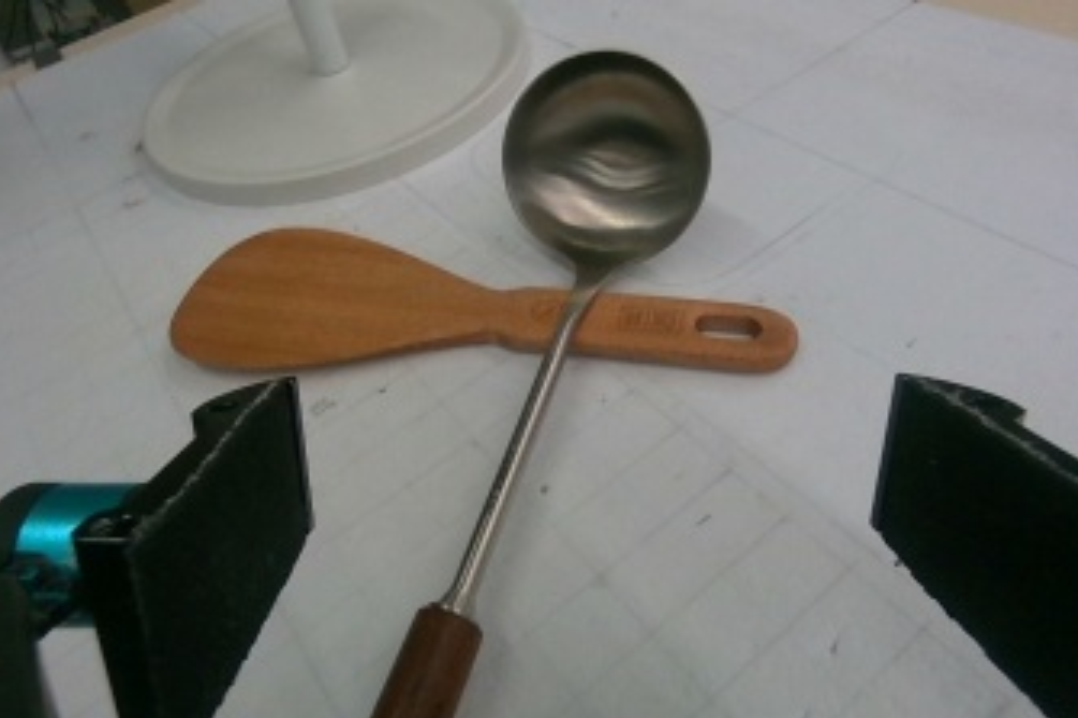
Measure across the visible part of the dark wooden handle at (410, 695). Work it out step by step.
True size ≈ 1.5 cm
Endpoints: (387, 685), (453, 713)
Size in pixels = √((453 − 387)² + (713 − 685)²) = 72 px
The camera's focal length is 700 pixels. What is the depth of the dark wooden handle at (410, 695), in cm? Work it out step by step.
Distance = focal length × true size / size in pixels = 700 × 1.5 / 72 = 14.6 cm
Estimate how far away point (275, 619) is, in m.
0.187
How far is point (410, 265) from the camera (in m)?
0.261
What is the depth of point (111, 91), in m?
0.430
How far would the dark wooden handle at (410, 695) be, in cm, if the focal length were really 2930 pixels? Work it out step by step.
Distance = focal length × true size / size in pixels = 2930 × 1.5 / 72 = 61.0 cm
